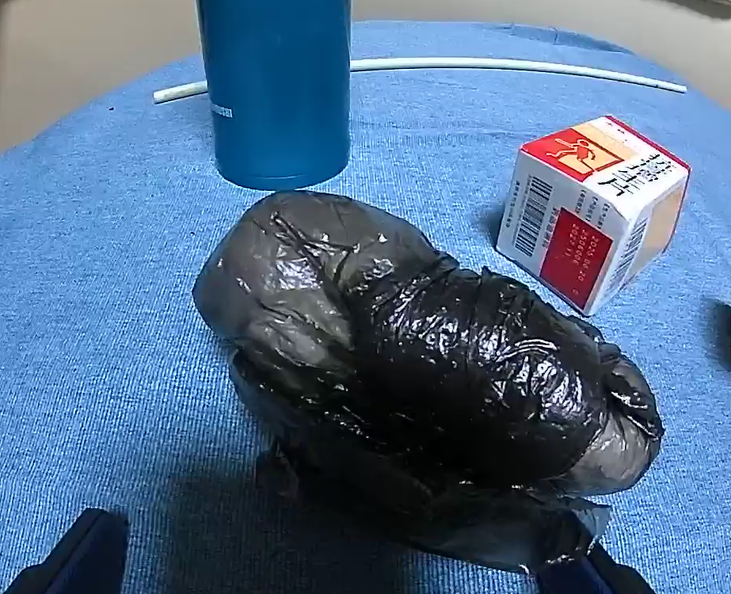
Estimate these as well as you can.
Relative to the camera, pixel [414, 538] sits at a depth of 0.104 meters.
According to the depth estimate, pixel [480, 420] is 0.094 meters from the camera.
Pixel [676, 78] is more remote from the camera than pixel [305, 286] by 0.391 meters.
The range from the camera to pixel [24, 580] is 0.060 meters.
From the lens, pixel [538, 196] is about 0.168 meters away.
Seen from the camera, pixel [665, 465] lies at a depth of 0.133 meters.
